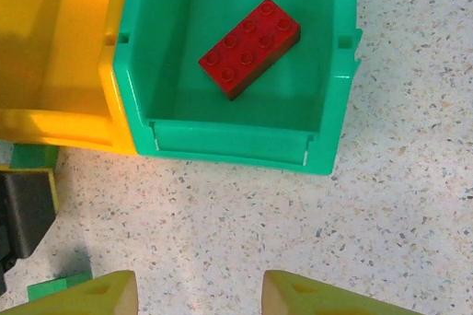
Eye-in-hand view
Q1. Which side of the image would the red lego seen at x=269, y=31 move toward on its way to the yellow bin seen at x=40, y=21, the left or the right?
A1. left

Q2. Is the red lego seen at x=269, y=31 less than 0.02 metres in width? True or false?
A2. False

